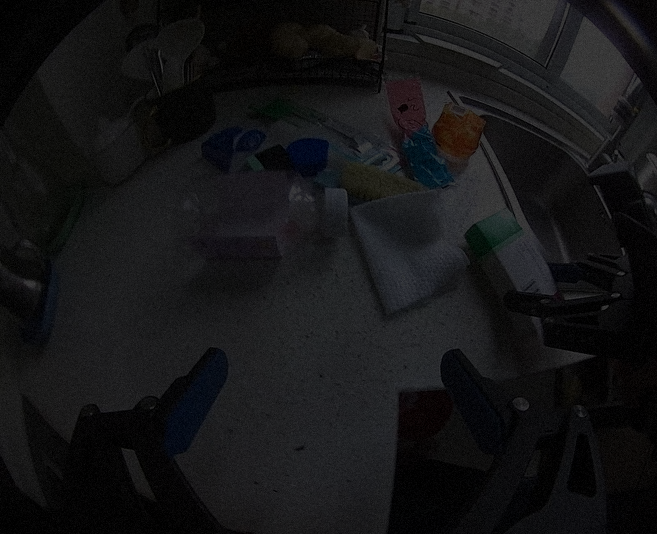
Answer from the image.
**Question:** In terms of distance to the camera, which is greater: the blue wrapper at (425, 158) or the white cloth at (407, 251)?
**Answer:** the blue wrapper

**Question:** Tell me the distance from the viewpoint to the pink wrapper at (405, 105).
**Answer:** ~25.5 cm

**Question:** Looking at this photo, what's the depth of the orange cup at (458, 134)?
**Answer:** ~22.7 cm

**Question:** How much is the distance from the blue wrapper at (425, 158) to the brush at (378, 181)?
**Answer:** ~7.0 cm

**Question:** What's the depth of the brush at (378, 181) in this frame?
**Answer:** ~20.7 cm

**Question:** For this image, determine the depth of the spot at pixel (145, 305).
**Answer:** ~16.9 cm

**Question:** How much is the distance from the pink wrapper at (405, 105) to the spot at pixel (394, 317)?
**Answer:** ~26.3 cm

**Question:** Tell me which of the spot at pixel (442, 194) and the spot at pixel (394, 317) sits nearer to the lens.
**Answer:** the spot at pixel (394, 317)

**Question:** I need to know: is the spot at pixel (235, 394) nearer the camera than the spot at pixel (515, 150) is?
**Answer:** yes

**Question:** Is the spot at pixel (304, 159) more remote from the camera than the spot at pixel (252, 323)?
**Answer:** yes

